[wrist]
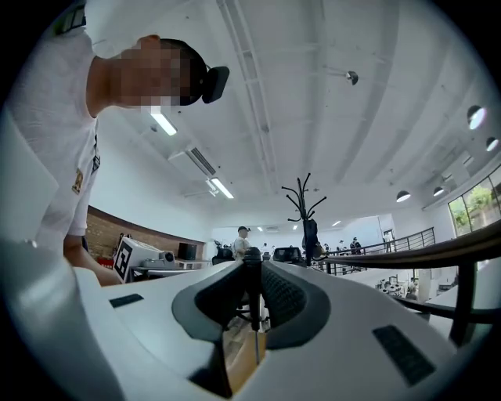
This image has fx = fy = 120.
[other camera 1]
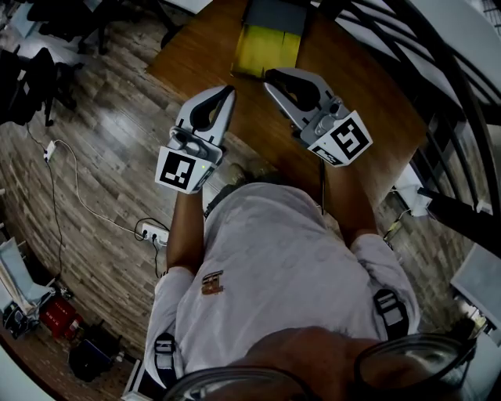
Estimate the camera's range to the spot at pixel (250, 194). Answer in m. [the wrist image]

5.49 m

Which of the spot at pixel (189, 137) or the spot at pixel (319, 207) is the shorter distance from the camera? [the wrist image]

the spot at pixel (189, 137)

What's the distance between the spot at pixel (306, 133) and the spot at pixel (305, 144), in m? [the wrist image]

0.38 m

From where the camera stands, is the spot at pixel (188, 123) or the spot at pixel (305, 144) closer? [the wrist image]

the spot at pixel (188, 123)

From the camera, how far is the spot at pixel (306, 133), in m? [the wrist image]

2.79 m

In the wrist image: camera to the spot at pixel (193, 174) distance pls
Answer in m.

3.03 m

